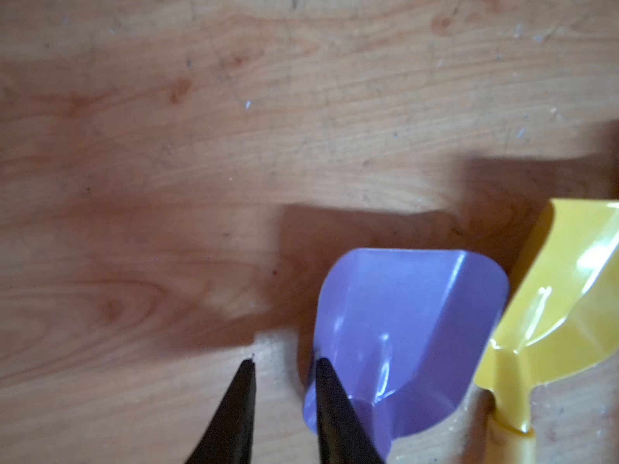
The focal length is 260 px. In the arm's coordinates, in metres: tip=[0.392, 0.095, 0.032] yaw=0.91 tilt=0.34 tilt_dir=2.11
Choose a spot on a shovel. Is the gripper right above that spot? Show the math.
Shovel: at (411, 306)
Where the gripper would land: (279, 346)
Gap right in the picture ~ 0.051 m
Gap up in the picture ~ 0.018 m
Picture right, in the arm's axes = (cos(yaw), sin(yaw)) = (cos(0.91), sin(0.91)) = (0.614, 0.790)
Picture up, in the arm's axes = (-sin(yaw), cos(yaw)) = (-0.790, 0.614)
Move = gap right * picture right + gap up * picture up = 0.051 * (0.614, 0.790) + 0.018 * (-0.790, 0.614) = (0.017, 0.051) m
Goal = tip + move = (0.392, 0.095) + (0.017, 0.051) = (0.409, 0.146) m
Distance to move = sqrt(0.017**2 + 0.051**2) = 0.054 m
Lined up (within 0.02 m)? 0.054 >= 0.02, so no
